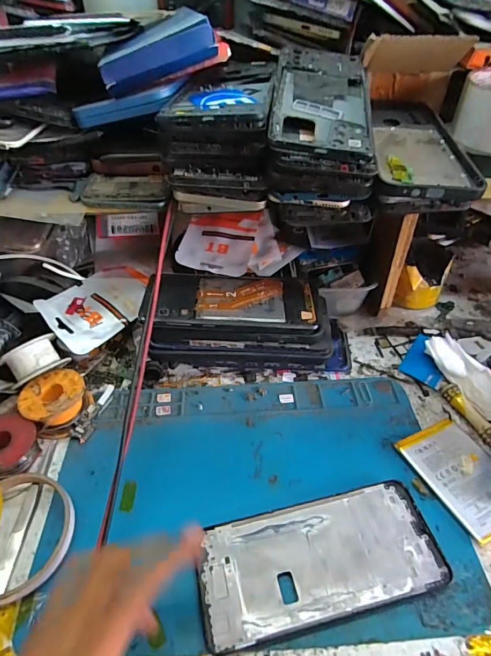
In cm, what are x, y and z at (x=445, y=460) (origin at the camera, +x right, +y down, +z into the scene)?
(15.9, 10.5, 32.7)

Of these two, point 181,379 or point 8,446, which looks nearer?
point 8,446

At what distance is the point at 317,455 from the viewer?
1.107ft

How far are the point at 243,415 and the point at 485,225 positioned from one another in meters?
0.444

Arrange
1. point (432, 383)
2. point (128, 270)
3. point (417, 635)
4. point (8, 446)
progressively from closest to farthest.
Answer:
point (417, 635)
point (8, 446)
point (432, 383)
point (128, 270)

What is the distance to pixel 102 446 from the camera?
1.130ft

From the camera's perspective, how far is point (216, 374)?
0.402 m

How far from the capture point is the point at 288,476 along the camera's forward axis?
32.5 centimetres

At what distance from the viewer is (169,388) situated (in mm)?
389

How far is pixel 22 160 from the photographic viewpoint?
1.213ft

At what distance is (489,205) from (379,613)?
540 mm

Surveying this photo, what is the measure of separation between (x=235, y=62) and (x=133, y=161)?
129 mm

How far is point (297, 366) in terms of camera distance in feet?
1.312

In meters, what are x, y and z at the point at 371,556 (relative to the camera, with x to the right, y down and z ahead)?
(0.084, 0.152, 0.275)

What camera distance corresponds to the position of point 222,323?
1.164 ft

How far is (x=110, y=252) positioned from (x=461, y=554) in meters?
0.427

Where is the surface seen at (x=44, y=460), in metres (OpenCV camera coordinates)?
(-0.164, 0.108, 0.336)

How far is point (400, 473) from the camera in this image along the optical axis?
12.69 inches

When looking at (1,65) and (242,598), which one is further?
(1,65)

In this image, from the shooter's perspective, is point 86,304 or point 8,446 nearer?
point 8,446

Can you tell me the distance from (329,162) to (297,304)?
0.136m

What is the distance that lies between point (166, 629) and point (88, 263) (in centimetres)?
34.7

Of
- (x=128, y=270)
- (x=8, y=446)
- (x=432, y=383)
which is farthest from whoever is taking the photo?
(x=128, y=270)
